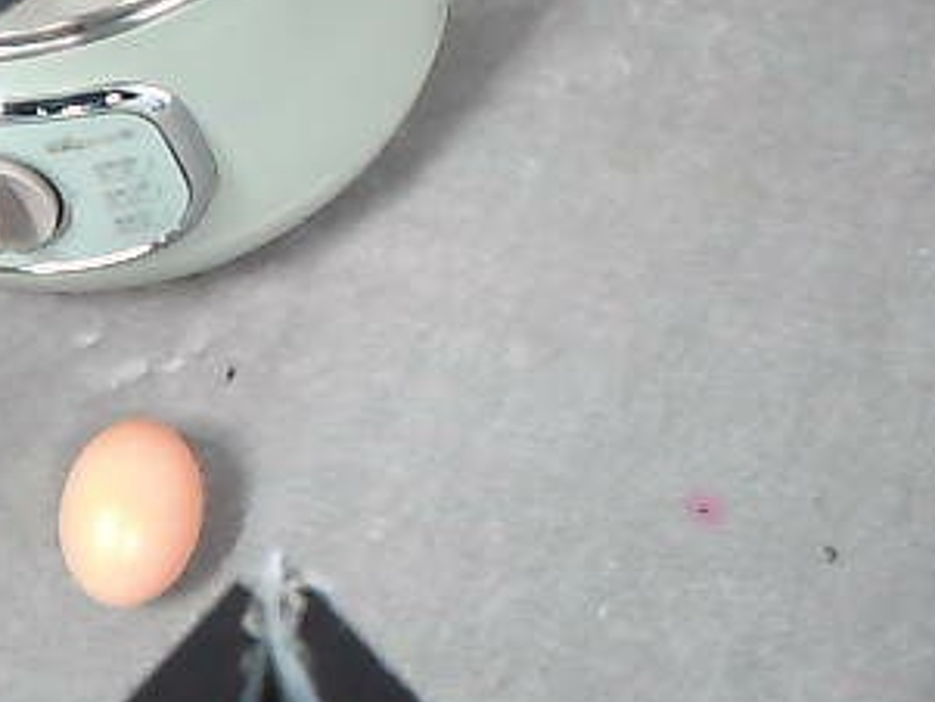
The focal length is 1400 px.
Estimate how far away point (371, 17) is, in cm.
43.2
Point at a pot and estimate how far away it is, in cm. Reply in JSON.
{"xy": [293, 66], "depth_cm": 41.7}
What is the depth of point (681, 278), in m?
0.463
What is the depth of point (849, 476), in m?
0.418
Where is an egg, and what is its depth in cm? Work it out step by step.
Location: (128, 510)
Opposite edges: (132, 420), (132, 607)
Apparent size = 607 - 420 = 187 px
Actual size: about 5.7 cm
Depth = focal length * actual size / apparent size = 1400 * 5.7 / 187 = 42.7 cm
